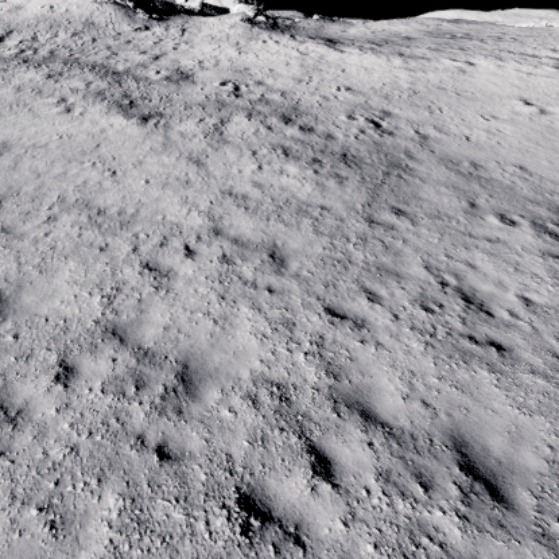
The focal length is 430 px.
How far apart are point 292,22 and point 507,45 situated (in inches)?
812

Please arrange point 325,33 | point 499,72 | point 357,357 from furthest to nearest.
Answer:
point 325,33, point 499,72, point 357,357

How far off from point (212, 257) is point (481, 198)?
26.9 feet

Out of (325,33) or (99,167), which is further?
(325,33)

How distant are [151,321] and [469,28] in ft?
146

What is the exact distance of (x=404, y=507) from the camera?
5044mm

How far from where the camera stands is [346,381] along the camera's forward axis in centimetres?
674

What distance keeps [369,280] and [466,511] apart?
16.4ft

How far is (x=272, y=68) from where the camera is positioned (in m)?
25.8

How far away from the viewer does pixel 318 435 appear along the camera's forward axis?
5.83 metres

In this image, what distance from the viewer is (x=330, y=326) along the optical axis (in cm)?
787

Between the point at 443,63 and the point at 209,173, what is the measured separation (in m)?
20.6

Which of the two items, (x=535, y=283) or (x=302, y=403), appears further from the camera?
(x=535, y=283)

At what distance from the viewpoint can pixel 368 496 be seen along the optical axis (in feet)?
16.8

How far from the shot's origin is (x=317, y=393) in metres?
6.48

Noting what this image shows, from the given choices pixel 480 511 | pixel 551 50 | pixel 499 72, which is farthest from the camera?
pixel 551 50

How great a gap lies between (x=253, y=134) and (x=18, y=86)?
13.4 meters

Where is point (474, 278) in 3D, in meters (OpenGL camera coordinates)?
(4.11, 0.00, -9.66)

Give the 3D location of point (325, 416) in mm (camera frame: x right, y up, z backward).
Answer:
(629, -1966, -6124)

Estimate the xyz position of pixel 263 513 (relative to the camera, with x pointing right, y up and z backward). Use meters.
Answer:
(-0.20, -2.69, -4.80)

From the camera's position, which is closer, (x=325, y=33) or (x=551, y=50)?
(x=551, y=50)

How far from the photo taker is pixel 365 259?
10.0 meters

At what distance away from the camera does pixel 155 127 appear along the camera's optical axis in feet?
55.1
